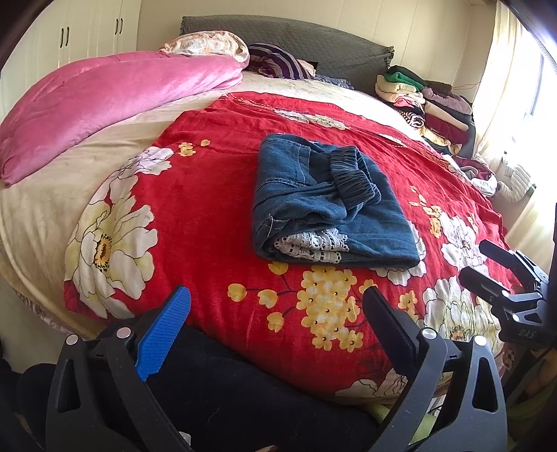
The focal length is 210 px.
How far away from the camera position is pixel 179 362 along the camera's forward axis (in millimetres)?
129

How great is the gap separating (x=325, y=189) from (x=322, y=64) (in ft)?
6.826

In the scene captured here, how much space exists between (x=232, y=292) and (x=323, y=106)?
700mm

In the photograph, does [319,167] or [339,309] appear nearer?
[339,309]

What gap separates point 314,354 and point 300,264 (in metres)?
0.087

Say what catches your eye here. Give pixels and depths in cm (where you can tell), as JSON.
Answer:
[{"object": "pants", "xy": [331, 205], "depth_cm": 18.3}, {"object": "pink quilt", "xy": [104, 101]}, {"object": "red floral blanket", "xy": [216, 194], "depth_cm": 24.3}]

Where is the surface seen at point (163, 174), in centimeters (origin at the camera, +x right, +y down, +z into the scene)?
(-14.8, -7.2, 24.6)

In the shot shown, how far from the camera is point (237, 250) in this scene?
0.669ft

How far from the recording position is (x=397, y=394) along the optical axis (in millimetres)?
156

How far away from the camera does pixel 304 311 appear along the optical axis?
180 mm

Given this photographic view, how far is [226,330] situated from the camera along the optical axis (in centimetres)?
16.7

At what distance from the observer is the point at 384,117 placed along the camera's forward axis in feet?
2.847

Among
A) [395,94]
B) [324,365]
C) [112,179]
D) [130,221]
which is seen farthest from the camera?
[395,94]

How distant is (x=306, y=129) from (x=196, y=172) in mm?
268

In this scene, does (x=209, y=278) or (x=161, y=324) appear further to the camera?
(x=209, y=278)

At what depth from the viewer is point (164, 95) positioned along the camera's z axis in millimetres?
499

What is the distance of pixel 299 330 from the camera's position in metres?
0.172

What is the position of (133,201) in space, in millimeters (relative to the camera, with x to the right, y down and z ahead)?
(-164, -32, 204)
